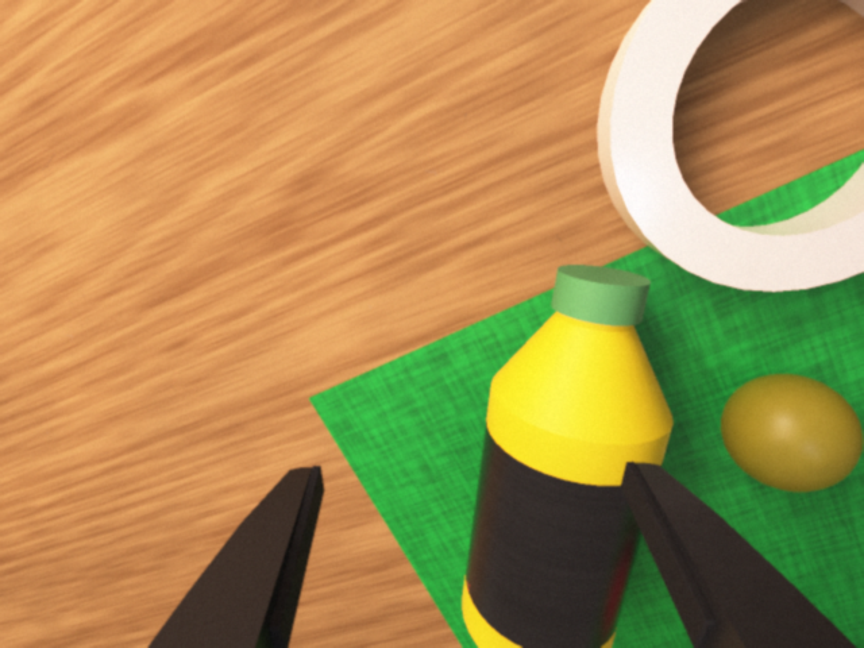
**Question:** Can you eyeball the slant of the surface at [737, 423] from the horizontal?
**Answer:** 77 degrees

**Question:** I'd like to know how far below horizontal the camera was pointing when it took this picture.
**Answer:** 70 degrees

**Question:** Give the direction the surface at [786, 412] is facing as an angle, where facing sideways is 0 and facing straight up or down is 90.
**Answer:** 37 degrees

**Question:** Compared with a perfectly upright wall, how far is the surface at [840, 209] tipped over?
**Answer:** 0 degrees

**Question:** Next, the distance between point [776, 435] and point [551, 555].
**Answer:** 0.087 metres

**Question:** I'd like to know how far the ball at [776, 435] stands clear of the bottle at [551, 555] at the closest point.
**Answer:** 0.027 metres

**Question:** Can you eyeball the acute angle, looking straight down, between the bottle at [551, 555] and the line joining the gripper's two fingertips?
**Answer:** 85 degrees

